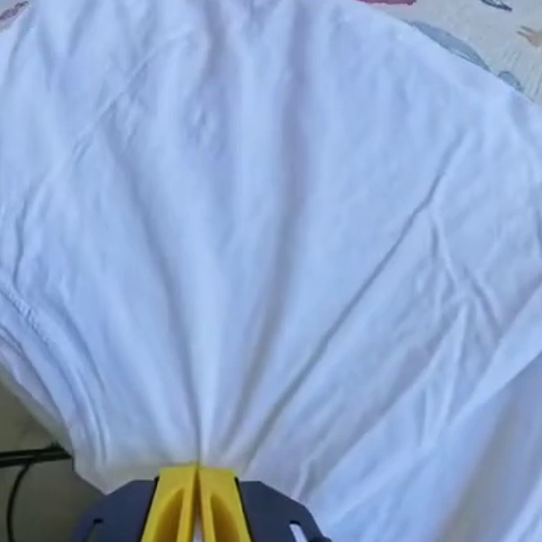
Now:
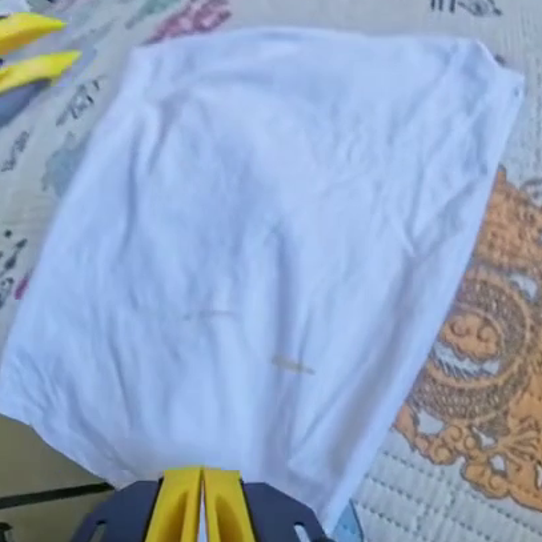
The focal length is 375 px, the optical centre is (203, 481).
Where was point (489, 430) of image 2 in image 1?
out of view
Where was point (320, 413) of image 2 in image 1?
[501, 512]
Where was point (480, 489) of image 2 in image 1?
out of view
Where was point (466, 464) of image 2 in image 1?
out of view
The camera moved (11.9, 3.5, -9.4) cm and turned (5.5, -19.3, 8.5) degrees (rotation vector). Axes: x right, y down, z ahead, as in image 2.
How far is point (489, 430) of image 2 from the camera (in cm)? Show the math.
Same point in image 1: out of view, so can't triangulate
Estimated depth ≈ 14.6 cm
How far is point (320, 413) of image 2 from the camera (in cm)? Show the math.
Same point in image 1: (501, 512)
Lens distortion: too large to triangulate
Estimated depth ≈ 18.0 cm
